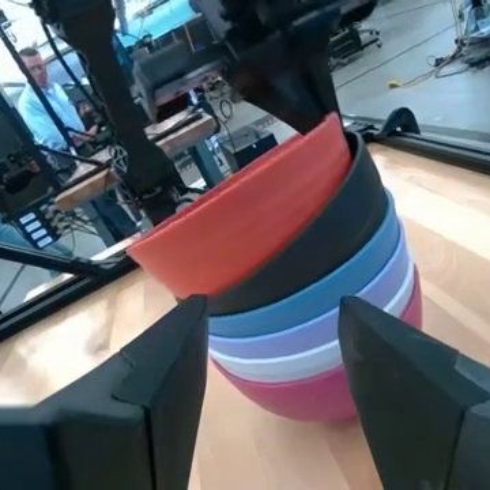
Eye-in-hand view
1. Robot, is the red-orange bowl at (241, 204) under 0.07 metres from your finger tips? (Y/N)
N
